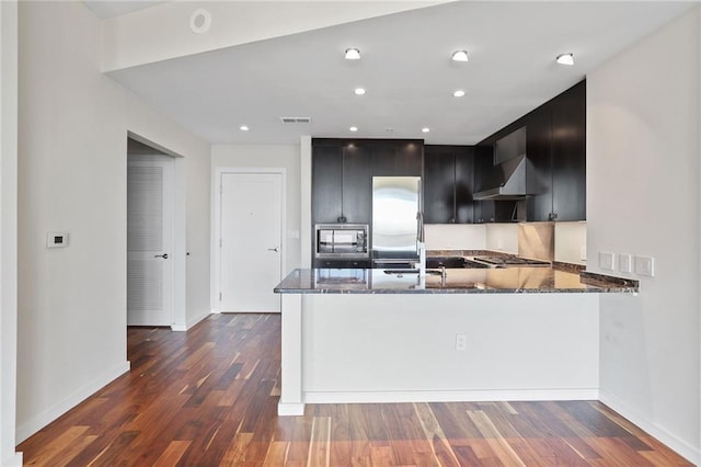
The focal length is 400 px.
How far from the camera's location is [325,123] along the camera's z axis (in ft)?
14.4

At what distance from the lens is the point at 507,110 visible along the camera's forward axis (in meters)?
3.89

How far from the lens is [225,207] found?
5.60m

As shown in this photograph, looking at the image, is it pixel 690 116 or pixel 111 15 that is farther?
pixel 111 15

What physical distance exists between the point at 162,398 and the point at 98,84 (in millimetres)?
2323

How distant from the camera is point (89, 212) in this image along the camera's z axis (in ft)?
9.37

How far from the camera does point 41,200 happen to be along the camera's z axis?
2.39 metres

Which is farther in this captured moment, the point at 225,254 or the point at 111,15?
the point at 225,254

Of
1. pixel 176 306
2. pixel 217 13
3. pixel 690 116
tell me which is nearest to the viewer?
pixel 690 116

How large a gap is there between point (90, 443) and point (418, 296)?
2125 mm

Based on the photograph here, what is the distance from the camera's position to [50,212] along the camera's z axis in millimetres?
2475

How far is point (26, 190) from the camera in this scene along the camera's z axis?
7.49 feet

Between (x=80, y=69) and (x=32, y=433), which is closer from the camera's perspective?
(x=32, y=433)

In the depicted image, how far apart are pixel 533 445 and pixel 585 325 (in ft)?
3.32

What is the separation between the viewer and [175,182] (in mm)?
4750

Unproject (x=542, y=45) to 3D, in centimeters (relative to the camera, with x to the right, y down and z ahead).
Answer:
(122, -119, 254)

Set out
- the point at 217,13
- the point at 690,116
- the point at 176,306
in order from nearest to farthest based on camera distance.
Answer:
the point at 690,116 → the point at 217,13 → the point at 176,306

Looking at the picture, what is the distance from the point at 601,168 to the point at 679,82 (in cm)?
72

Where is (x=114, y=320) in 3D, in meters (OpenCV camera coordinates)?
(-1.87, 0.69, 3.18)

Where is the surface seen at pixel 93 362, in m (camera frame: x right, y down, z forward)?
(-1.87, 0.93, 2.90)

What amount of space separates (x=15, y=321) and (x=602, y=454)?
10.2 feet

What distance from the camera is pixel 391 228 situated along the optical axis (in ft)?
16.7

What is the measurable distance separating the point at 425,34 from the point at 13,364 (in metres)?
2.84
